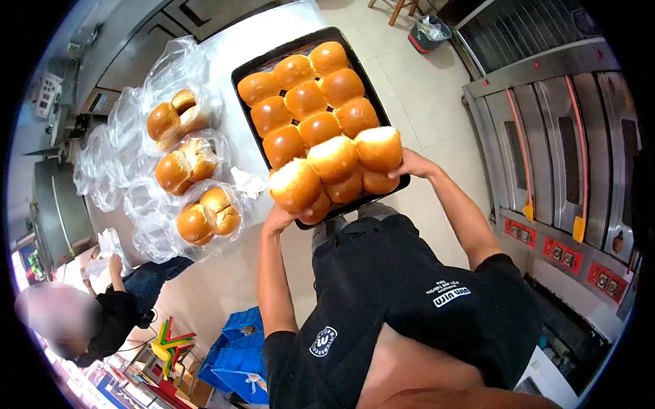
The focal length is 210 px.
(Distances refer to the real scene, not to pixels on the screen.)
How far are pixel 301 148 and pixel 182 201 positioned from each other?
427mm

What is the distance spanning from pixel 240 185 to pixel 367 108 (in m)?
0.480

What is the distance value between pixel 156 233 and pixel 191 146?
46.8cm

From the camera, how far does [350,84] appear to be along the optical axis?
533 mm

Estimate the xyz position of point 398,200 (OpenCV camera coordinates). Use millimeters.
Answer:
(447, -10, 1266)

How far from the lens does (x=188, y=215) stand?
1.706 feet

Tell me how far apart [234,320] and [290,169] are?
5.522 ft

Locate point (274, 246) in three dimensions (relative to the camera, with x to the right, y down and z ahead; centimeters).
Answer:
(-14.0, 11.6, 53.0)

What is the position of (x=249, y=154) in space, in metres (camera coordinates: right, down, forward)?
(-0.271, -0.167, 0.673)

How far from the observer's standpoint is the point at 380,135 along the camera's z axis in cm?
46.1

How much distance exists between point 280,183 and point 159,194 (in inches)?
22.21

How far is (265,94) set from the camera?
55.0cm

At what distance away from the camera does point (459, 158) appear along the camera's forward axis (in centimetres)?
133.1

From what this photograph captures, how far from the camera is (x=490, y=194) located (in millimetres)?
1368

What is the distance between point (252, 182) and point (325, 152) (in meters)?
0.321

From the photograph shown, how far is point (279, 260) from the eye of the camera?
1.711 ft

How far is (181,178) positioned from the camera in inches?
20.54

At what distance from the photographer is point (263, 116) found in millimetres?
544
